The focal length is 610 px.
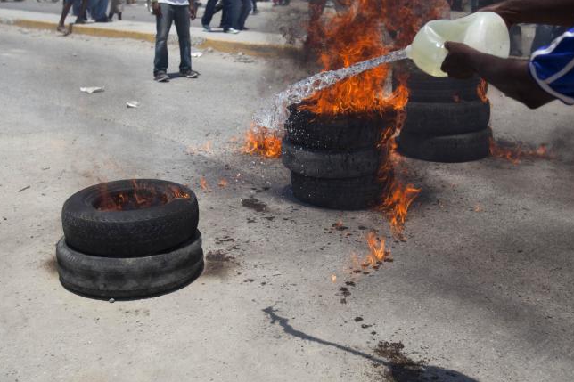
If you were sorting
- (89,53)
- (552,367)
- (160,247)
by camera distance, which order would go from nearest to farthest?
(552,367) < (160,247) < (89,53)

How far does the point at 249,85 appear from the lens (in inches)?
374

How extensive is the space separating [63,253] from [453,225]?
2.82m

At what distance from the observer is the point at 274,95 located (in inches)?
333

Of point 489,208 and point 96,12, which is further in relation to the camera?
point 96,12

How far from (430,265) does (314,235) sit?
90cm

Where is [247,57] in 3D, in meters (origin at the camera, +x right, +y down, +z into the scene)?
(-0.77, -2.61, 11.94)

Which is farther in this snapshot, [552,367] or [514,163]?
[514,163]

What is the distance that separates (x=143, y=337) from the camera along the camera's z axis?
10.6ft

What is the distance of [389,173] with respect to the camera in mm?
5054

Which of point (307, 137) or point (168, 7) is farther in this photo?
point (168, 7)

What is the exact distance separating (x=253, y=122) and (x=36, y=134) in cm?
239

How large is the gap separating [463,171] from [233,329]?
3.38 m

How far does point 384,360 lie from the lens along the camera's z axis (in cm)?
302

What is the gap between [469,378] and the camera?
9.43ft

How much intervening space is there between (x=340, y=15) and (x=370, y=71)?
3.12 feet

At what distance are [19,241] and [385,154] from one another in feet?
9.37

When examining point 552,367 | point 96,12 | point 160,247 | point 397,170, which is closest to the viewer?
point 552,367

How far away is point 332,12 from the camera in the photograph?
22.7ft

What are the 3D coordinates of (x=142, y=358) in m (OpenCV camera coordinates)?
(-0.72, 0.84, 3.07)

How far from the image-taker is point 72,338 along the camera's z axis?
3255mm

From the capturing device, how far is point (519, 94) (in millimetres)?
1854

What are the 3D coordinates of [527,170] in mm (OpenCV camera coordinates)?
(2358, -201, 5895)
